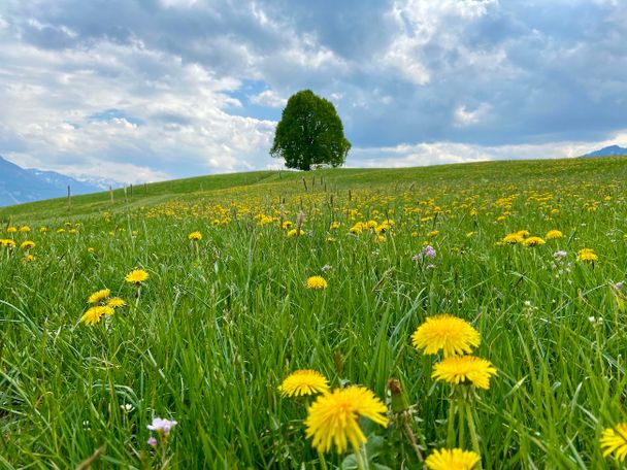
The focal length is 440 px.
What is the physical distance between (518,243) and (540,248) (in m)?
0.26

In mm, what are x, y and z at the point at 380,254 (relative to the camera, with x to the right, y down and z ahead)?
(461, 132, 3066)

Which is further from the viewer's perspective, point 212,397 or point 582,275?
point 582,275

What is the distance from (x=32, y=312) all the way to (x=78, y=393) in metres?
1.39

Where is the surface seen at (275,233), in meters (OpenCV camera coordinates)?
(-0.37, -0.02, 4.30)

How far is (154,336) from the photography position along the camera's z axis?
186cm

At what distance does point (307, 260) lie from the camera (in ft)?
10.7

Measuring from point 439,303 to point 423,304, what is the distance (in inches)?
5.4

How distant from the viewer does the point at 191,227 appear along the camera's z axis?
600 centimetres

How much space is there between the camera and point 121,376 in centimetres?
170

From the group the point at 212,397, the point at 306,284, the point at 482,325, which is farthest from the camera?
the point at 306,284

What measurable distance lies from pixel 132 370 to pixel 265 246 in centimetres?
207

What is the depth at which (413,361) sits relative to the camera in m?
1.65

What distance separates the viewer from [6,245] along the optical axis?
3.72 metres

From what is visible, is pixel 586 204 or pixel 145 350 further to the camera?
pixel 586 204

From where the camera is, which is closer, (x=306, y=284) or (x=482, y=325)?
(x=482, y=325)

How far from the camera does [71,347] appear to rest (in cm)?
200

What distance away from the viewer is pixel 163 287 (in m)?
2.43

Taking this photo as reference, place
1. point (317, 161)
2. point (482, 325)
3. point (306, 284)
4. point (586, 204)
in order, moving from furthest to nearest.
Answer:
point (317, 161) → point (586, 204) → point (306, 284) → point (482, 325)

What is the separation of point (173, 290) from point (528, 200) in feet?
23.3

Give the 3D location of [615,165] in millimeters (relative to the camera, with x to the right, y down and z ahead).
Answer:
(15482, -3573, 22719)

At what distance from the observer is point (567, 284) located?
7.91 feet

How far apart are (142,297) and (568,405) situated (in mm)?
2442
